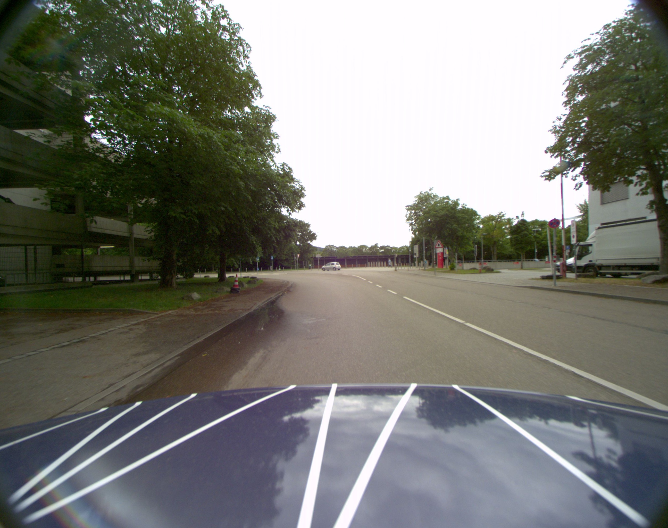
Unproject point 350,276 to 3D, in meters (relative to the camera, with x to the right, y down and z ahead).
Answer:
(1.65, 1.08, 25.18)

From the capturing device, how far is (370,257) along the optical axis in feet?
222

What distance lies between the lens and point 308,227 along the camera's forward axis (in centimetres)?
6485

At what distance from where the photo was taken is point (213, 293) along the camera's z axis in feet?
41.3

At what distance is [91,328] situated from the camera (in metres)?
6.09

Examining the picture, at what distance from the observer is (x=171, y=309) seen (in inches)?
330

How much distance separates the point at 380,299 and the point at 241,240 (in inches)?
381

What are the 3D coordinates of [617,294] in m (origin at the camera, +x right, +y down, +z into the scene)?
(10.16, 1.00, 8.44)

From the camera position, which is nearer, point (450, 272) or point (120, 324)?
point (120, 324)

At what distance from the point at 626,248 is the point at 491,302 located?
13.5 meters

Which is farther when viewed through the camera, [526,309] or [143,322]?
[526,309]

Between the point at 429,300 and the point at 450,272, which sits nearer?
the point at 429,300

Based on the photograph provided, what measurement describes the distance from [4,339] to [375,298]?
10.8m

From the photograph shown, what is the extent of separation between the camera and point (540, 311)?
6.97m

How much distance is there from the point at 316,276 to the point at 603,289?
22862 millimetres

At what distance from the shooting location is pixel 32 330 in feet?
19.0

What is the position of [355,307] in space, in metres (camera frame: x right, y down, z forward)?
(0.75, 1.55, 8.93)

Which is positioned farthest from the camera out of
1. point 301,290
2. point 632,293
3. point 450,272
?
point 450,272

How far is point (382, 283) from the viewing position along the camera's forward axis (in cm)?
1681

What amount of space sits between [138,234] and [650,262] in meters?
36.1

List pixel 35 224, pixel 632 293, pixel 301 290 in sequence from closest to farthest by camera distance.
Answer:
pixel 632 293, pixel 35 224, pixel 301 290

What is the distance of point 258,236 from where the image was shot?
1774 cm

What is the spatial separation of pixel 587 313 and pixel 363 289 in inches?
377
